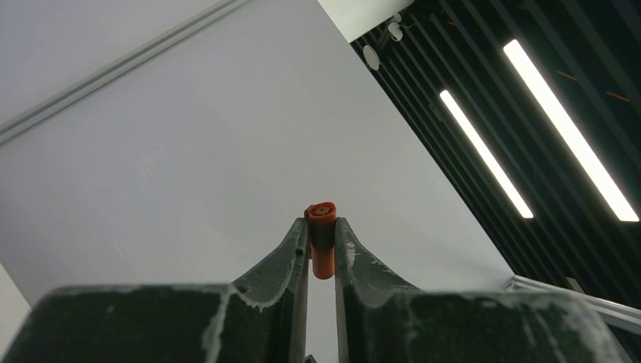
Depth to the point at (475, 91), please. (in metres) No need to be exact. 2.2
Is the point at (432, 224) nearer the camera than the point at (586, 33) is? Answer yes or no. Yes.
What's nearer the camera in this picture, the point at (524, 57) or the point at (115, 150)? point at (115, 150)
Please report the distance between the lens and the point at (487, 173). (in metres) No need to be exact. 2.5
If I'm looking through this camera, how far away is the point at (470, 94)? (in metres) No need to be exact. 2.2
